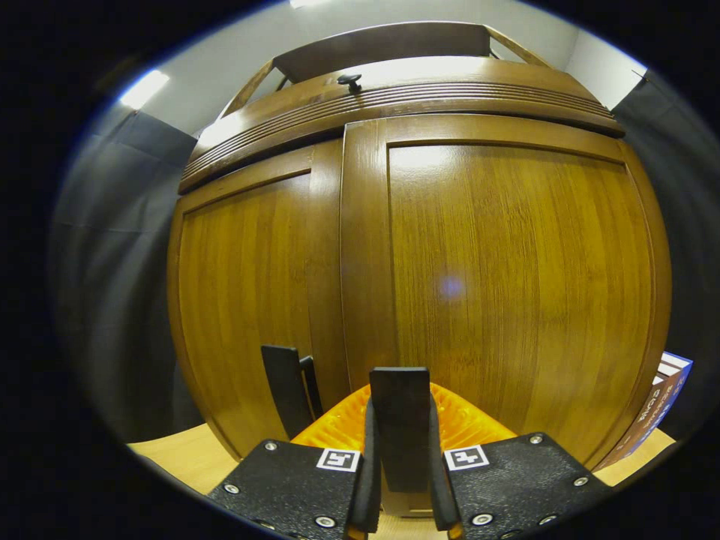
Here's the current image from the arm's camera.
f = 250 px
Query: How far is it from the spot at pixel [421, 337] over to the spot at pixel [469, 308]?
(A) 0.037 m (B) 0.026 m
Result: A
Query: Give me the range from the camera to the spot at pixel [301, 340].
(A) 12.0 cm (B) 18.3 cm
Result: B
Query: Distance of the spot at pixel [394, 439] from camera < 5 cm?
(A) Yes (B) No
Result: B
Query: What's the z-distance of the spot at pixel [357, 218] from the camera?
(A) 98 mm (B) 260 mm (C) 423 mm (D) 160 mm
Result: D
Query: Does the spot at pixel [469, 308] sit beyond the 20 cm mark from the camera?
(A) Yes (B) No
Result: B
